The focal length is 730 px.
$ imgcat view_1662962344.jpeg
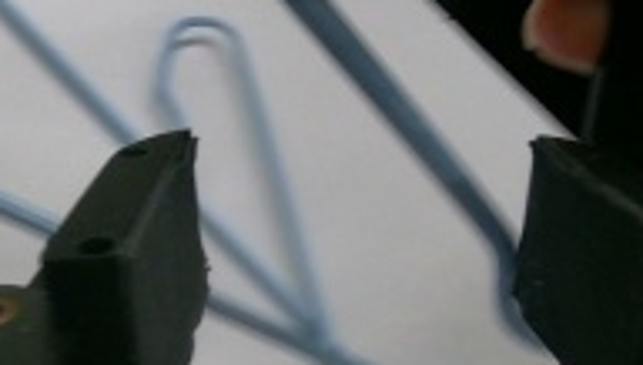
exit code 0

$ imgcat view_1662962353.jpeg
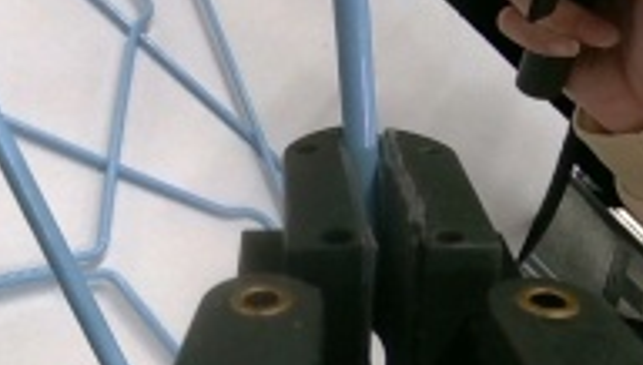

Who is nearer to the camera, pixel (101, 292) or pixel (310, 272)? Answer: For pixel (101, 292) versus pixel (310, 272), closer to the camera is pixel (310, 272).
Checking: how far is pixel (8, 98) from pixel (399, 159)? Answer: Measured point to point, pixel (8, 98) and pixel (399, 159) are 26.3 centimeters apart.
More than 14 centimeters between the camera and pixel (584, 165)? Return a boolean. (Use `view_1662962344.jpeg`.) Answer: False
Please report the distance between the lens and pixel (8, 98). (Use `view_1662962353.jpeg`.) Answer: Pixel (8, 98) lies at roughly 32.3 centimeters from the camera.
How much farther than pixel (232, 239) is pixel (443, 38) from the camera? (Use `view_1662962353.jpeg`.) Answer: Measured from the camera, pixel (443, 38) sits behind pixel (232, 239) by 17.9 centimeters.
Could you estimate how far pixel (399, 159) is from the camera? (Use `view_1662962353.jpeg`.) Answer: The camera is separated from pixel (399, 159) by 10.9 centimeters.
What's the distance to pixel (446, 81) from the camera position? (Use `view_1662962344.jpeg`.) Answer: Looking through the camera, pixel (446, 81) is about 39.5 centimeters away.
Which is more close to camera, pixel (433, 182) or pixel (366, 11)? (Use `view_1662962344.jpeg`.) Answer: Between pixel (433, 182) and pixel (366, 11), the one more in the foreground is pixel (433, 182).
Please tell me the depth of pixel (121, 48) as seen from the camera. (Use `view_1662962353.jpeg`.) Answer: Relative to the camera, pixel (121, 48) sits at a depth of 37.1 centimeters.
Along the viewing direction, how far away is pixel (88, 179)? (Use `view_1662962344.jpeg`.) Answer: The distance between the lens and pixel (88, 179) is 24.4 centimeters.
